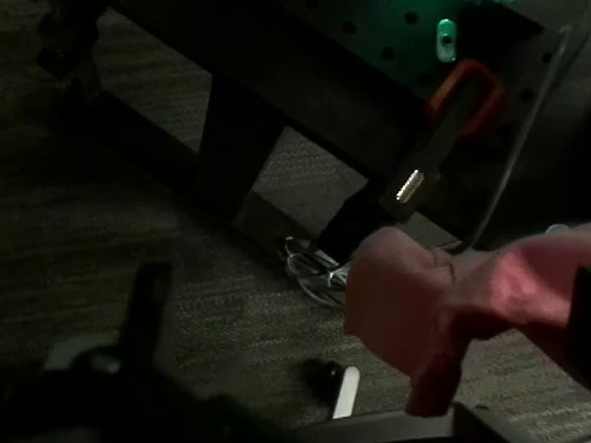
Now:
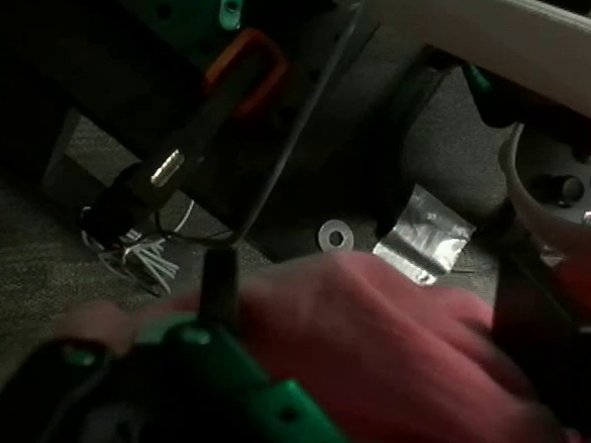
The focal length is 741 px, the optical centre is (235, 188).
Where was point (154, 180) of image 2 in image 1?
[399, 197]
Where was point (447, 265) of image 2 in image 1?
out of view
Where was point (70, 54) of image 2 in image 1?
[310, 97]
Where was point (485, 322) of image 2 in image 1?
moved
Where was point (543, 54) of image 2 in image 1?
out of view
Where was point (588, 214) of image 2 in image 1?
out of view
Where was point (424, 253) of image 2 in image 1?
out of view
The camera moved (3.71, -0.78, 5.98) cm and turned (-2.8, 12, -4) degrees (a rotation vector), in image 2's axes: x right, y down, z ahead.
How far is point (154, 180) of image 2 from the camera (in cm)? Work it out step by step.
In image 1: (399, 197)
Lens distortion: small
Corrected for the turn = (399, 197) rotated by (2.8, -12, 4) degrees = (242, 167)
Shift in x = 242 - 154 = 88 px
Pixels from centre = 242 - 235 = 7 px
Depth = (focal length * move right - pixels from centre * move ahead) / shift = (741 * 3.71 - 7 * 5.98) / 88 = (2749.11 - 41.86) / 88 = 2707.25 / 88 = 30.8 cm
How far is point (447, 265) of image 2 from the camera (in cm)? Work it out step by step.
In image 1: out of view, so can't triangulate
Depth by eye ≈ 38.3 cm
